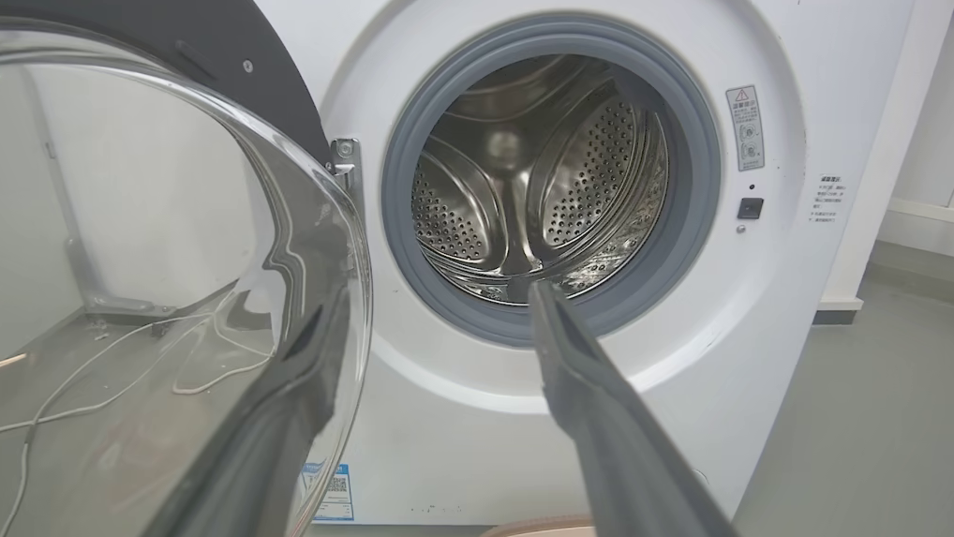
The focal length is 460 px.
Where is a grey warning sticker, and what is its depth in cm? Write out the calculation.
Position in the image: (740, 96)
Edge pixels: (740, 87), (754, 168)
Size in pixels = sqrt((754 - 740)**2 + (168 - 87)**2) = 82 px
Real size ~ 8.2 cm
Depth = focal length * real size / size in pixels = 460 * 8.2 / 82 = 46.0 cm
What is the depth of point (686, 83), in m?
0.421
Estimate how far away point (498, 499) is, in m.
0.614
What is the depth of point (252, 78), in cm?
29.7
